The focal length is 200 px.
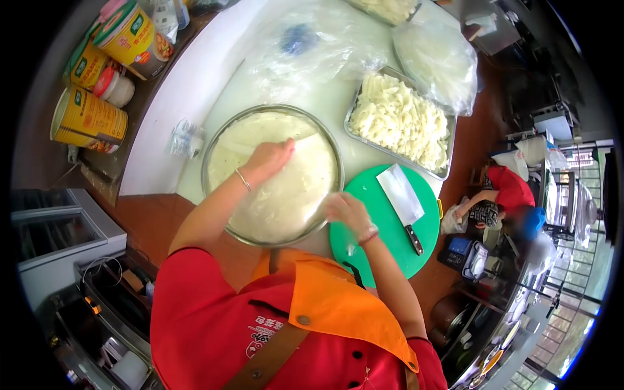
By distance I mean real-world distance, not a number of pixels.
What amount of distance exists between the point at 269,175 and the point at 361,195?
0.940 ft

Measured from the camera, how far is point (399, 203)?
59.6 centimetres

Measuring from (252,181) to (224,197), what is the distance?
2.95 inches

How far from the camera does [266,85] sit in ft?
1.578

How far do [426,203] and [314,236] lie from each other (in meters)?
0.408

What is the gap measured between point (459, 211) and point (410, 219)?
118.8 cm

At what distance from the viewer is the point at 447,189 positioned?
1427 mm

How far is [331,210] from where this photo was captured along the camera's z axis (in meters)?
0.485

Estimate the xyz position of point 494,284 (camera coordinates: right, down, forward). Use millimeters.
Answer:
(1885, 911, 1273)

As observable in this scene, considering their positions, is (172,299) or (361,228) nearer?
(172,299)

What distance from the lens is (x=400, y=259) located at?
627 mm

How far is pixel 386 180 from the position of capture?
60.1 centimetres

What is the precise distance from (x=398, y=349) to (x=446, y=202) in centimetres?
164.4

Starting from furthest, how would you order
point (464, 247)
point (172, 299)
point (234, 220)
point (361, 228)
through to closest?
1. point (464, 247)
2. point (234, 220)
3. point (361, 228)
4. point (172, 299)

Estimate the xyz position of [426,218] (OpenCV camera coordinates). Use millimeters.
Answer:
(394, 74, 619)

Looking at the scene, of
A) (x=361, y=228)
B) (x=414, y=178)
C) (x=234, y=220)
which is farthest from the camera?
(x=414, y=178)

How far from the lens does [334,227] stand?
1.908 feet

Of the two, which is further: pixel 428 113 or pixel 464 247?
pixel 464 247

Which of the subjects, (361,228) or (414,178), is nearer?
(361,228)

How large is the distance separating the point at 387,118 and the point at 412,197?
27.1cm

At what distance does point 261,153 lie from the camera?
1.466ft

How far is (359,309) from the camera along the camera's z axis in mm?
244

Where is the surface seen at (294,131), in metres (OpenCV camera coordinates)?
(-0.057, -0.188, 0.552)
